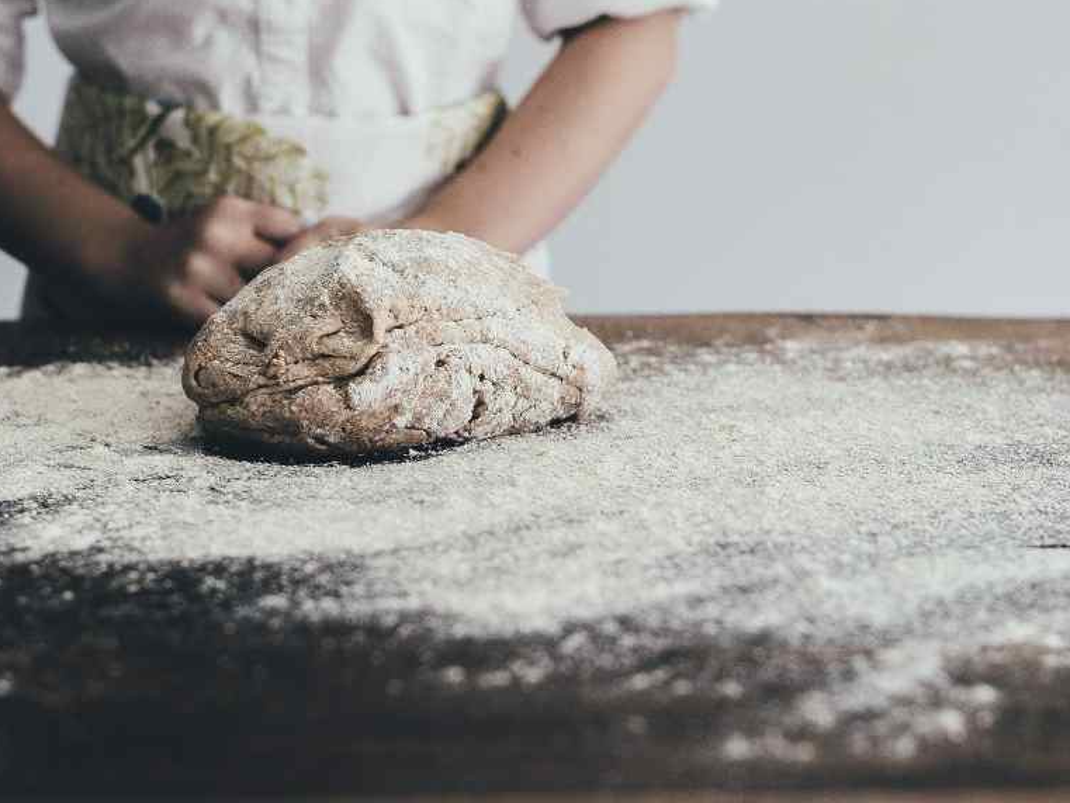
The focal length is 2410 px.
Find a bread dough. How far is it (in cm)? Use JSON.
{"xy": [394, 349], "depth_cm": 126.8}
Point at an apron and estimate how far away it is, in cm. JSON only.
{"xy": [260, 163], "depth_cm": 161.9}
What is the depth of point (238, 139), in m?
1.616
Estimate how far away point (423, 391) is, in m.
1.268
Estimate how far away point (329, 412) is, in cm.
125.4
